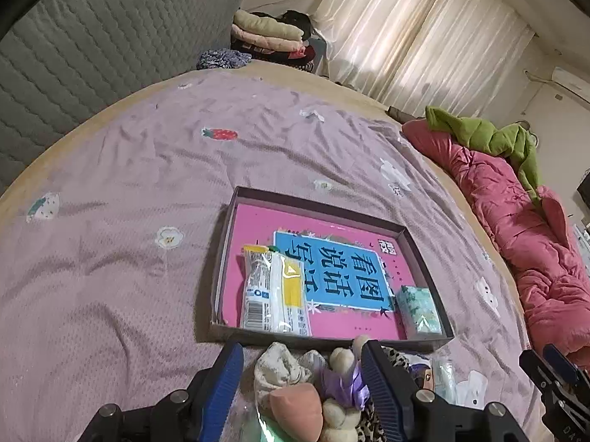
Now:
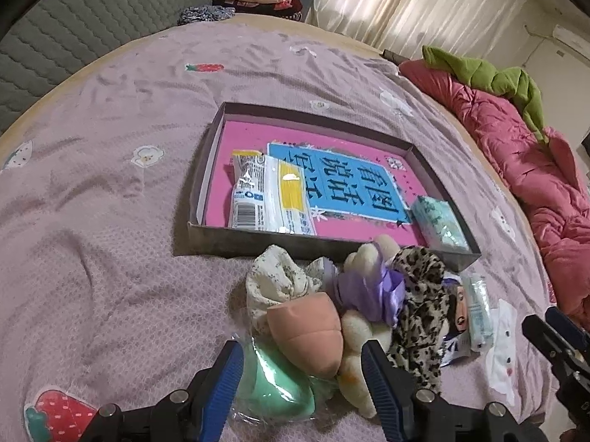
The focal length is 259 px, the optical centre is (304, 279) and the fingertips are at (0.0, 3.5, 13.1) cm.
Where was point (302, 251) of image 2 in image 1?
[298, 344]
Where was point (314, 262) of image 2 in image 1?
[307, 354]
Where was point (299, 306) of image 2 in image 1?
[293, 397]
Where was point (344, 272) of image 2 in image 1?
[329, 365]
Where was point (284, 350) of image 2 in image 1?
[280, 423]
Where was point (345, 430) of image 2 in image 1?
out of view
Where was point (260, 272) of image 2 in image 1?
[265, 365]
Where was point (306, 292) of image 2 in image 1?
[299, 380]
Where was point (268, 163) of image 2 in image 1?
[274, 260]
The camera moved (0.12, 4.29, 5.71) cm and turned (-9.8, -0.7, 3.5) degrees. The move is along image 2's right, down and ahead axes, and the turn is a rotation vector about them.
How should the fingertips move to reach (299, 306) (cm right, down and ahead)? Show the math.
In image 1: (293, 397)
Lens distortion: too large to triangulate
Estimated depth ≈ 13.7 cm
Right of the camera = (x - centre x) · depth / focal length = (299 - 304) · 13.7 / 259 = -0.3 cm
Down from the camera = (y - centre y) · depth / focal length = (306 - 279) · 13.7 / 259 = 1.4 cm
Offset = (right, down, depth) - fingertips = (-0.3, 1.4, 13.7) - (0.0, 3.5, 13.1) = (-0.3, -2.1, 0.6) cm
Between the fingers? maybe
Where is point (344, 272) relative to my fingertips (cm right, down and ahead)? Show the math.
In image 1: (329, 365)
Lens distortion: too large to triangulate
Estimated depth ≈ 17.4 cm
Right of the camera = (x - centre x) · depth / focal length = (344 - 304) · 17.4 / 259 = 2.7 cm
Down from the camera = (y - centre y) · depth / focal length = (272 - 279) · 17.4 / 259 = -0.5 cm
Offset = (right, down, depth) - fingertips = (2.7, -0.5, 17.4) - (0.0, 3.5, 13.1) = (2.7, -4.0, 4.3) cm
Between the fingers? no
